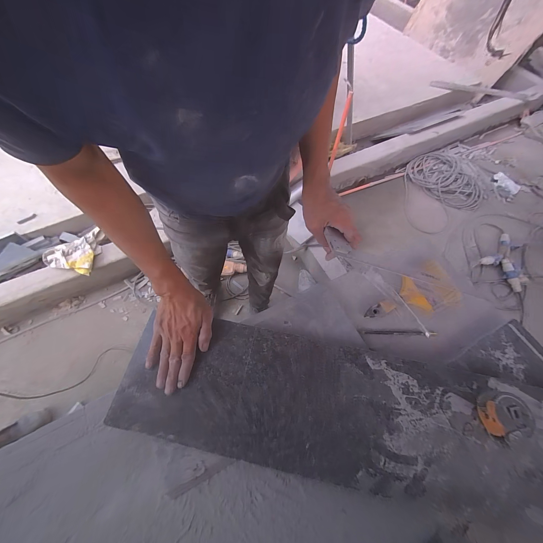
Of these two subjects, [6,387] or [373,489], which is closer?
[373,489]

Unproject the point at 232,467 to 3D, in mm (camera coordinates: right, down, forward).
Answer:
(-70, 350, 415)

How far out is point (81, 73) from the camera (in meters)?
0.154

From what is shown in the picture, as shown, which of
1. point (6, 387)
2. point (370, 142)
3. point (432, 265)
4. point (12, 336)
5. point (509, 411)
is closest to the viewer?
point (509, 411)

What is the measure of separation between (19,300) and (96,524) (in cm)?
125.5

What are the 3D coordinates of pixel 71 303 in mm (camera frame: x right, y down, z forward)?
(-1123, 180, 1309)

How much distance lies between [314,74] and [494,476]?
0.637m

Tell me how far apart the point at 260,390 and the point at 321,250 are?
35.80 inches

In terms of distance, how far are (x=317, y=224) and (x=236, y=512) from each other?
1.673ft

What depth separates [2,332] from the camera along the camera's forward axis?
123.4cm

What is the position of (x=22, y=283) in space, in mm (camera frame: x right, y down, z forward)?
(-1248, 60, 1167)

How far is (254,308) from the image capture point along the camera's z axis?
1142 mm

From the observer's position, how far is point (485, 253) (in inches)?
61.53

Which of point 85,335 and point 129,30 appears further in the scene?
point 85,335

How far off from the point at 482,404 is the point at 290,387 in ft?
1.122

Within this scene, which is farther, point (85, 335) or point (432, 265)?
point (85, 335)

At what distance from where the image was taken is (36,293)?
1.184 meters

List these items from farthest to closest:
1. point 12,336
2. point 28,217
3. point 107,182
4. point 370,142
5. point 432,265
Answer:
point 370,142 > point 28,217 > point 12,336 > point 432,265 > point 107,182

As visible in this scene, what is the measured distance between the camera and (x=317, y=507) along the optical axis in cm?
39.4

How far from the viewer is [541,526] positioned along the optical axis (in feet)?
1.166

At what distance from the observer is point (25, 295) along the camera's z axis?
1160 millimetres

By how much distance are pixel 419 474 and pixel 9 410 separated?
164.9 cm

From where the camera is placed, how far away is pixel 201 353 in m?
0.449
